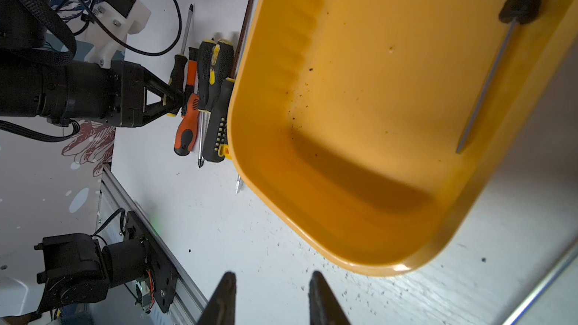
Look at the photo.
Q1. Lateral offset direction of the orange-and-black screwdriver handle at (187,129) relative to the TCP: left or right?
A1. Left

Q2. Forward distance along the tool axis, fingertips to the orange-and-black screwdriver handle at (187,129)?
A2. ~24.0 centimetres

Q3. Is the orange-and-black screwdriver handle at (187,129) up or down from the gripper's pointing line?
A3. Down

